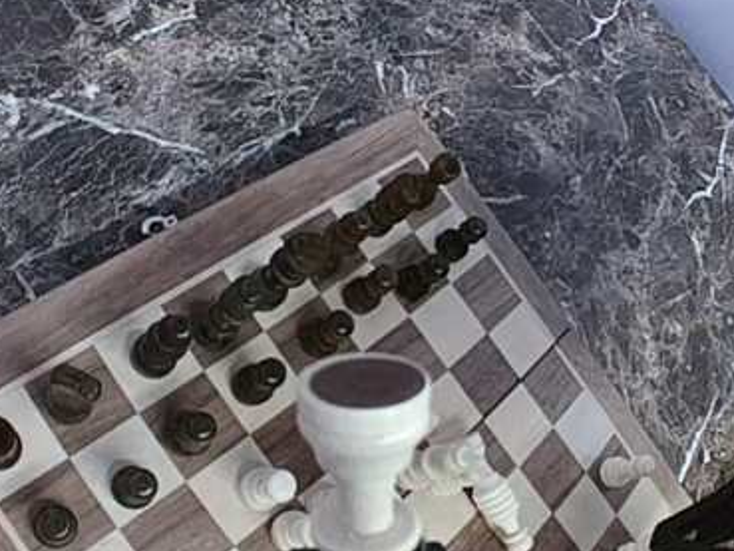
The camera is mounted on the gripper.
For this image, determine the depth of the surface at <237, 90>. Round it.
34 cm, roughly.
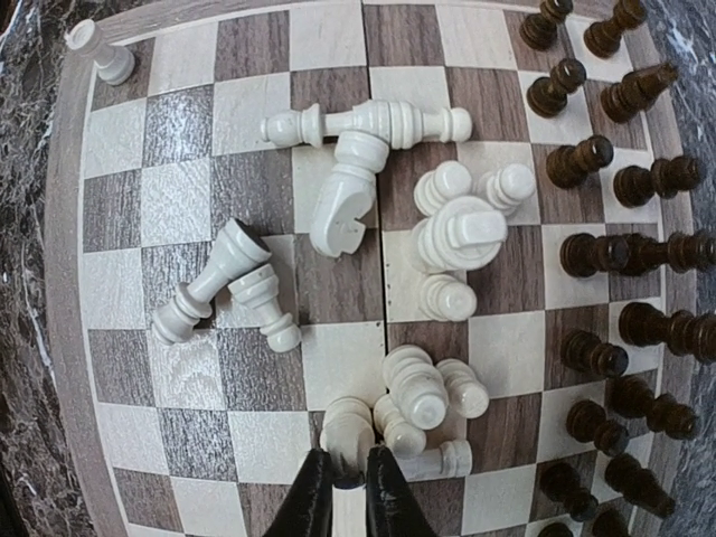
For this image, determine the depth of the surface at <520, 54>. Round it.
13 cm, roughly.
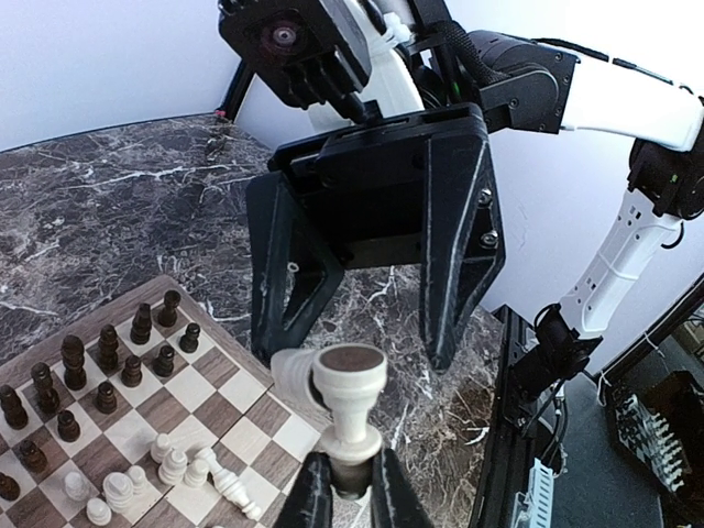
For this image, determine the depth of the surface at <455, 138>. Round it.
12 cm, roughly.
